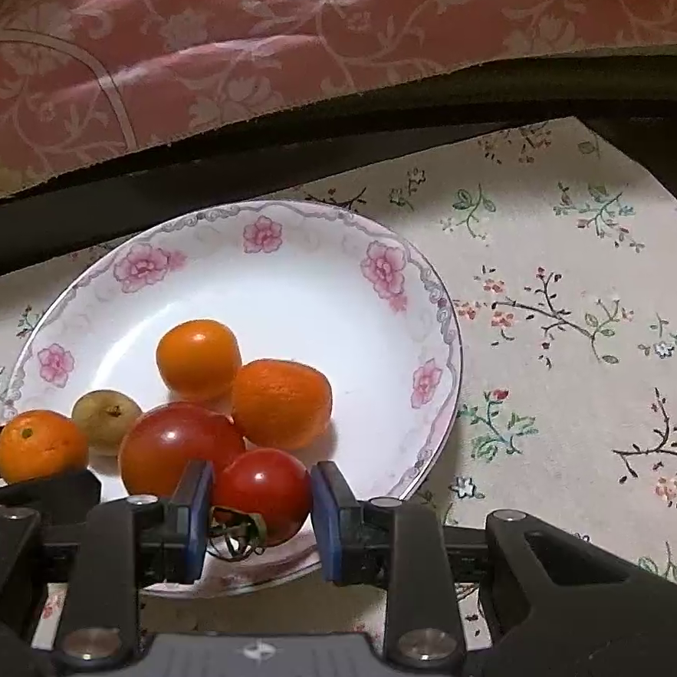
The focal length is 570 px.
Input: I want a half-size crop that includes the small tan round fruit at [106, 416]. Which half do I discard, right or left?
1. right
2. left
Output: 1
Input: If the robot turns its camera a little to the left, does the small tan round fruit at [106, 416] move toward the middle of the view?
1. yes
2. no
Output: 1
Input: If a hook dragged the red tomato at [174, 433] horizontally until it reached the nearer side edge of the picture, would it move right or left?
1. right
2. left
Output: 2
